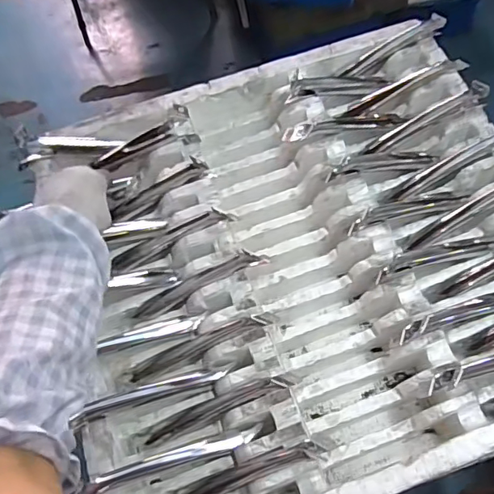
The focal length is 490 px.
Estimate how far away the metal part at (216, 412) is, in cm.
49.4
